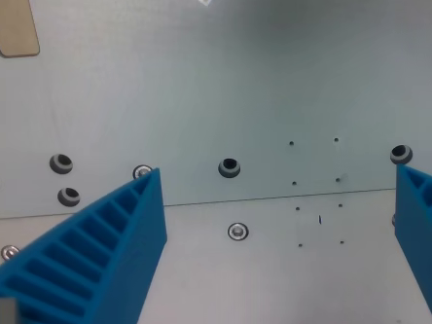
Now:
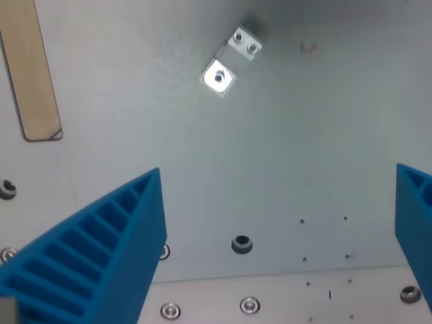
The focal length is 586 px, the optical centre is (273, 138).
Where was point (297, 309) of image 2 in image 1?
[286, 236]
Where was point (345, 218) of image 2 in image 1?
[336, 139]
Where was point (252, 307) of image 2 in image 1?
[240, 234]
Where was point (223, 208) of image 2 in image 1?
[209, 130]
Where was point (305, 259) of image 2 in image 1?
[294, 183]
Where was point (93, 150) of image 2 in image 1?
[73, 67]
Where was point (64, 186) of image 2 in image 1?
[43, 106]
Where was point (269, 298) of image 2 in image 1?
[257, 223]
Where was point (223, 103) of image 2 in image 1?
[207, 13]
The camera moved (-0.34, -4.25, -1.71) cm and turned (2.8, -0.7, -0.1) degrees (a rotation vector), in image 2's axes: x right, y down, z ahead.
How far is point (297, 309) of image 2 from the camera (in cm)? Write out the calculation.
Same point in image 1: (286, 236)
Lens distortion: small
Corrected for the turn = (286, 236) rotated by (-2.8, 0.7, 0.1) degrees = (293, 266)
Disparity in y = 266 - 309 = -43 px
Pixels from centre = 266 - 138 = 128 px
Depth = (focal length * move down - pixels from centre * move ahead) / disparity = (586 * (-4.25) - 128 * (-1.71)) / (-43) = (-2490.5 - (-218.88)) / (-43) = -2271.62 / (-43) = 52.8 cm
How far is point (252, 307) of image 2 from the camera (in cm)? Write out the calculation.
Same point in image 1: (240, 234)
Lens distortion: small
Corrected for the turn = (240, 234) rotated by (-2.8, 0.7, 0.1) degrees = (247, 264)
Disparity in y = 264 - 307 = -43 px
Pixels from centre = 264 - 138 = 126 px
Depth = (focal length * move down - pixels from centre * move ahead) / disparity = (586 * (-4.25) - 126 * (-1.71)) / (-43) = (-2490.5 - (-215.46)) / (-43) = -2275.04 / (-43) = 52.9 cm
